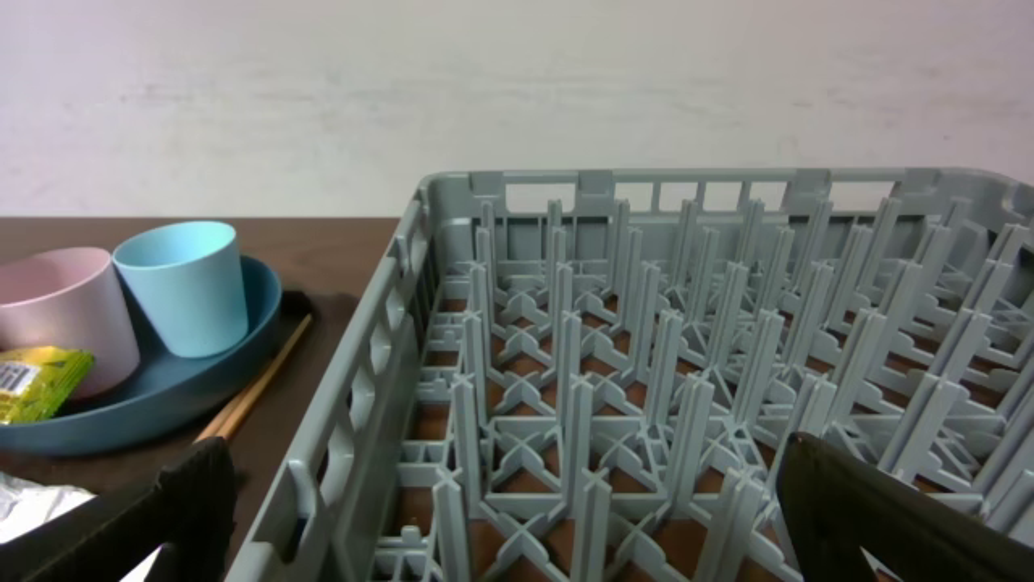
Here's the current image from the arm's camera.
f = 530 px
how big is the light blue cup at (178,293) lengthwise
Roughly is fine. about 98 mm
